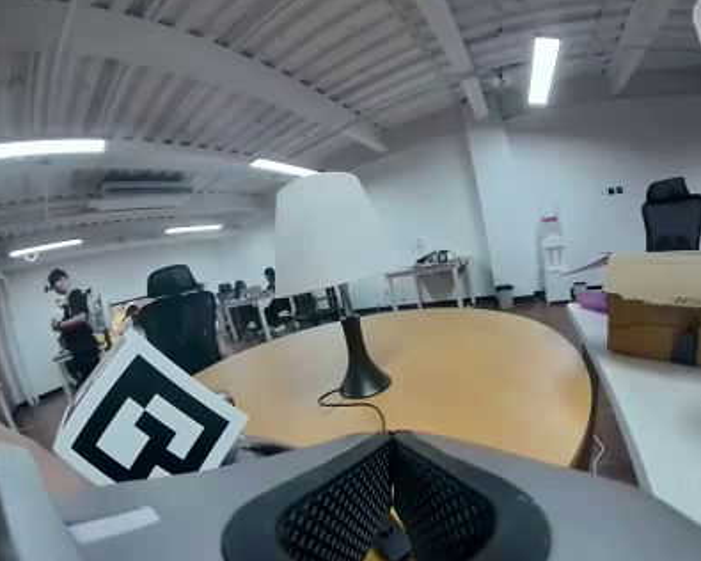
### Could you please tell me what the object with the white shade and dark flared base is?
A table lamp

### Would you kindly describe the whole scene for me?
This is a bright indoor workspace with white walls, a ribbed ceiling and long ceiling lights. In front of the gripper is a wooden table with furniture around it, and a cardboard box sits on a white surface to the right. A person in dark clothes and a cap stands at the left, and more people are near desks in the background.

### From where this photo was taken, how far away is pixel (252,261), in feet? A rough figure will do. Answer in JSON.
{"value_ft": 19}

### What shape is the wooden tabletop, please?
Rounded, like an oval

